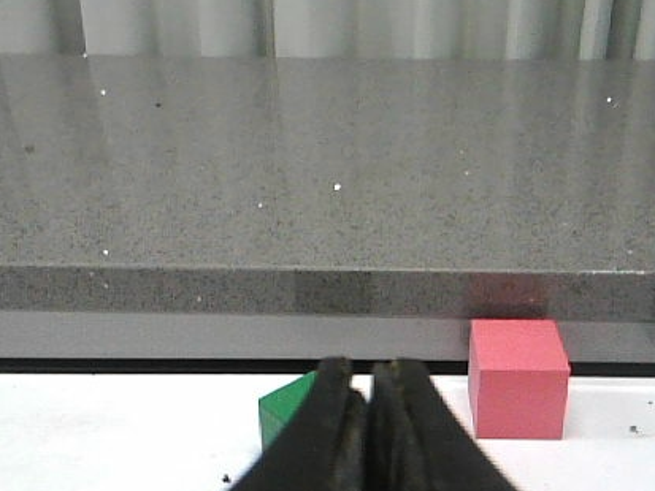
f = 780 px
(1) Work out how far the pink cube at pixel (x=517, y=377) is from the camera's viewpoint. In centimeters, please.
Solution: 50.3 centimeters
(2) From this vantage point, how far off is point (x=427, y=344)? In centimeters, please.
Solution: 58.7 centimeters
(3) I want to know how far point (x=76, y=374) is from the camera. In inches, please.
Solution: 24.3 inches
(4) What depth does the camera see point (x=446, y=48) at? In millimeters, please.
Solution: 1140 millimeters
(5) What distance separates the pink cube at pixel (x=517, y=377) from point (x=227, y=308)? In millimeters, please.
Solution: 218 millimeters
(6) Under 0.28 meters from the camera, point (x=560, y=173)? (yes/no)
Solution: no
